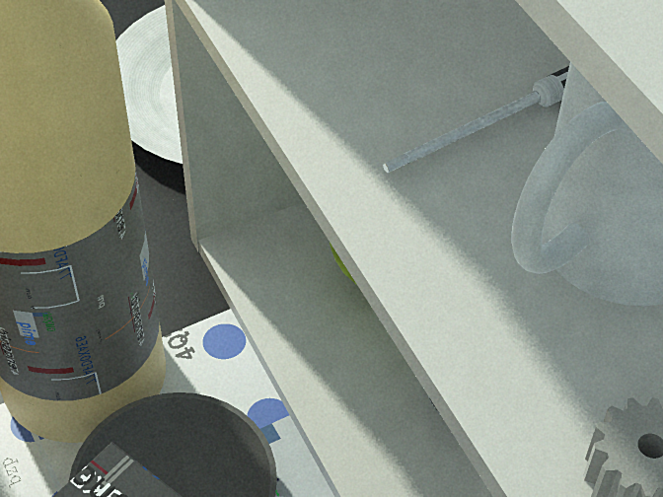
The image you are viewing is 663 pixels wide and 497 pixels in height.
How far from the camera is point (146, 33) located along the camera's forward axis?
82.8cm

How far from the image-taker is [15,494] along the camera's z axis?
0.629m

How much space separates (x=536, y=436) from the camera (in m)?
0.425

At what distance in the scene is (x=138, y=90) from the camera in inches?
31.50

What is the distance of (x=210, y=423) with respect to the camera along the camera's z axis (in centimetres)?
64.1

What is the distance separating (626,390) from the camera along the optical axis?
43.7 cm

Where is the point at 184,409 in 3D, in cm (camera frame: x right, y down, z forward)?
(-7.5, 8.2, 64.2)

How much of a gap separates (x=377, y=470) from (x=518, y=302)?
19.7 cm

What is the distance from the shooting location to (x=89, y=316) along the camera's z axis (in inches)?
22.54

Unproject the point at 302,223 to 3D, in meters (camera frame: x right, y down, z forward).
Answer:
(-0.017, -0.015, 0.731)

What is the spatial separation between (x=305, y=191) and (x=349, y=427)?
18.6cm

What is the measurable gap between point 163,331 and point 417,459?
16.1cm

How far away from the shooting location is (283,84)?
532 millimetres

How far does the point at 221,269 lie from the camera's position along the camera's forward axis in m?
0.708

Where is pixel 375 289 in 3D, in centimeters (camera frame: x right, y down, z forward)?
(1.6, 1.5, 46.4)
